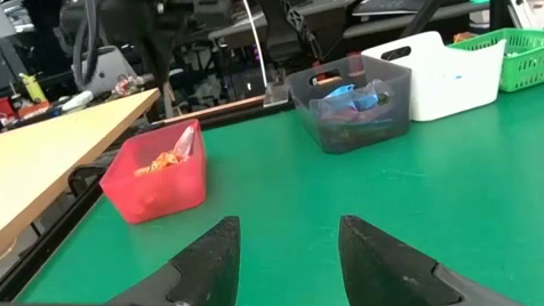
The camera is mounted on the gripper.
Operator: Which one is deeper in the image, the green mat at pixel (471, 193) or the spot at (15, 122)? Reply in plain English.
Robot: The spot at (15, 122) is further.
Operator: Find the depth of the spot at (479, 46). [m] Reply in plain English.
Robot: It's 0.656 meters away.
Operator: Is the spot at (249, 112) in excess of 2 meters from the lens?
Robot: Nope
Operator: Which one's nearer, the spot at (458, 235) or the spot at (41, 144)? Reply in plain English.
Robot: The spot at (458, 235), it seems.
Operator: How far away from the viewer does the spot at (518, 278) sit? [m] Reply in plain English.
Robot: Roughly 0.266 meters from the viewpoint.
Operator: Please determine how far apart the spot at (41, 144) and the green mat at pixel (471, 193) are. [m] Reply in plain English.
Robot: It comes to 0.995 meters.
